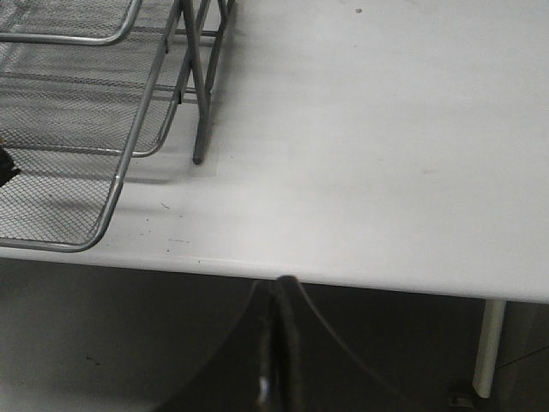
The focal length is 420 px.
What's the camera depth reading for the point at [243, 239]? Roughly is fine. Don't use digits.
forty centimetres
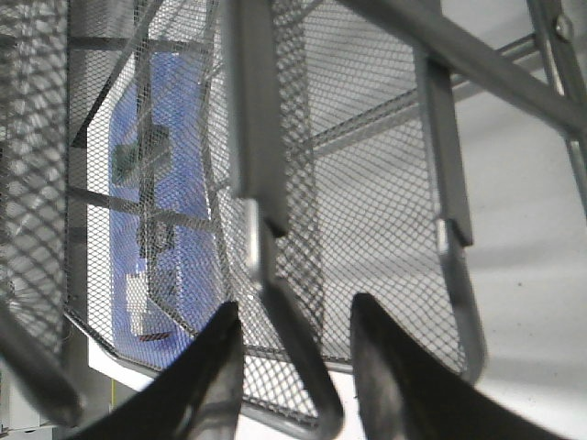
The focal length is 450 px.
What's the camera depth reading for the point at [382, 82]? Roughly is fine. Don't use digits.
twenty-three centimetres
